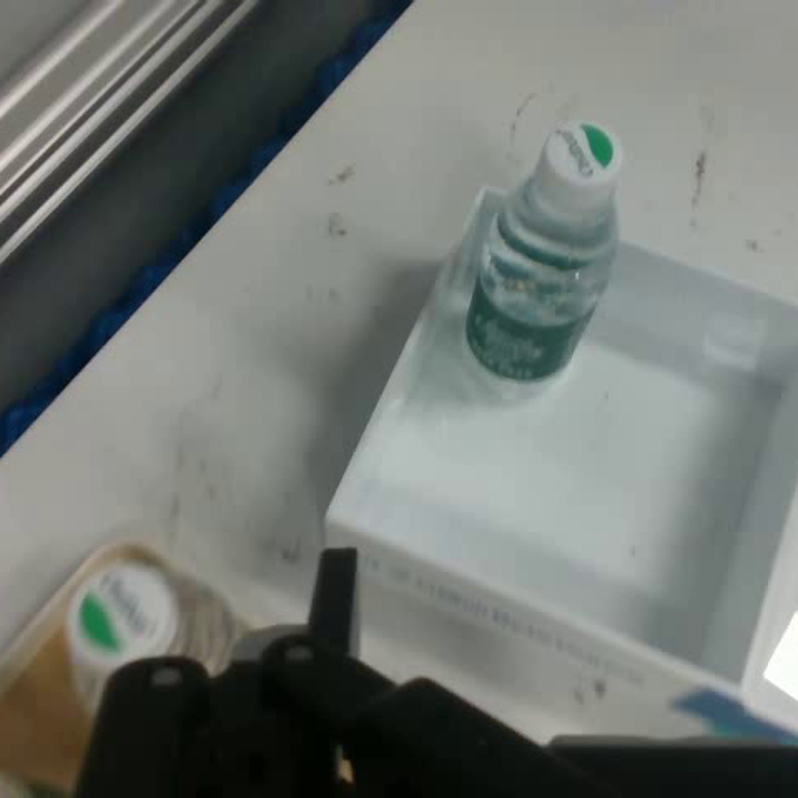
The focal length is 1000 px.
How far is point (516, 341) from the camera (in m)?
0.49
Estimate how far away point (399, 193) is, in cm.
61.6
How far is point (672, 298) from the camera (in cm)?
54.6
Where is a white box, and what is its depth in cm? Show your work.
Position in the image: (620, 524)
Opposite edges: (578, 700), (738, 286)
Span in pixels = √((738 - 578)² + (700 - 286)²) = 444 px
Real span ≈ 22.6 cm
Distance = focal length × real span / span in pixels = 1000 × 22.6 / 444 = 50.9 cm
